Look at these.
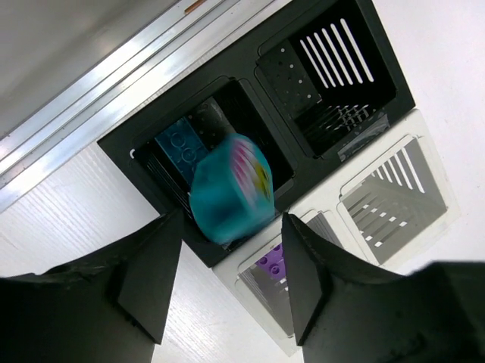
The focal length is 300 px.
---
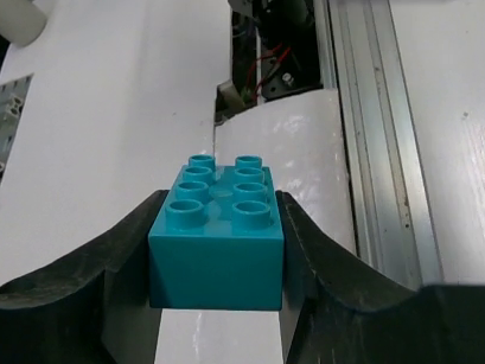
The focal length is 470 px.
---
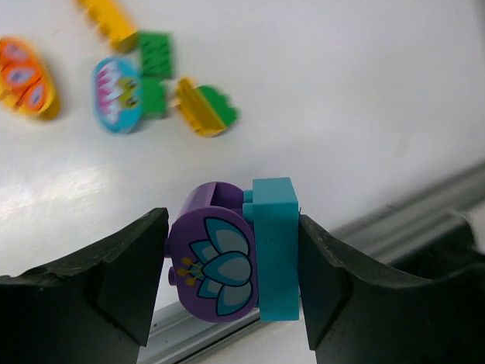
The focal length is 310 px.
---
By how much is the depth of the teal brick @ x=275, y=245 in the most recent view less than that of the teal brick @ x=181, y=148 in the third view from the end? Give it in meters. 0.127
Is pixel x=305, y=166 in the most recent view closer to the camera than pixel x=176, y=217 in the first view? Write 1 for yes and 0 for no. 0
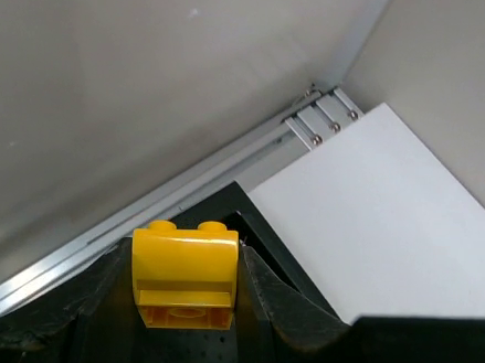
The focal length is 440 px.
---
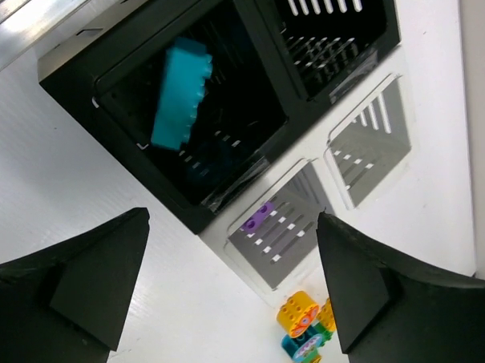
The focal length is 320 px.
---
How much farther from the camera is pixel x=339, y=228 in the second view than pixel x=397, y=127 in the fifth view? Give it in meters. 0.161
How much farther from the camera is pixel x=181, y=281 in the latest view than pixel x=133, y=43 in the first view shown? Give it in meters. 0.081
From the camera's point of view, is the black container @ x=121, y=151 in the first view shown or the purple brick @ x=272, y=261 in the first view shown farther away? purple brick
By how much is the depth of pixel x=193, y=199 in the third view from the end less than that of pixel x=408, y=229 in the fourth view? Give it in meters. 0.276
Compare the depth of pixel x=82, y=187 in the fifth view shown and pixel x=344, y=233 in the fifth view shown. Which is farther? pixel x=82, y=187 in the fifth view shown
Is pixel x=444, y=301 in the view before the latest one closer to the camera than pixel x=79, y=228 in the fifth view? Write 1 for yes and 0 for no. 0
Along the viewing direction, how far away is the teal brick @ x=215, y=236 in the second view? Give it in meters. 0.108
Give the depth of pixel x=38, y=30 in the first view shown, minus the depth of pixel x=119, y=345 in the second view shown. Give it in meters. 0.169
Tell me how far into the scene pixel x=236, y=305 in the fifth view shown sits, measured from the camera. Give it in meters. 0.423
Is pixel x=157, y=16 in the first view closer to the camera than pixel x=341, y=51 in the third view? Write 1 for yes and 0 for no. 1
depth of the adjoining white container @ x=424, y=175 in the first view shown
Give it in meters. 0.235
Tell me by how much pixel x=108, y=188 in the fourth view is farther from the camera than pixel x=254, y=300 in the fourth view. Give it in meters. 0.238
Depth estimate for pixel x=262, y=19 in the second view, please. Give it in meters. 0.502
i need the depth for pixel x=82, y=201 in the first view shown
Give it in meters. 0.292
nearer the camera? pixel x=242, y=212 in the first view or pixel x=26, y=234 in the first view pixel x=242, y=212 in the first view
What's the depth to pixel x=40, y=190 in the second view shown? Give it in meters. 0.636
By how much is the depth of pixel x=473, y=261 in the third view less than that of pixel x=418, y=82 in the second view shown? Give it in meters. 0.089
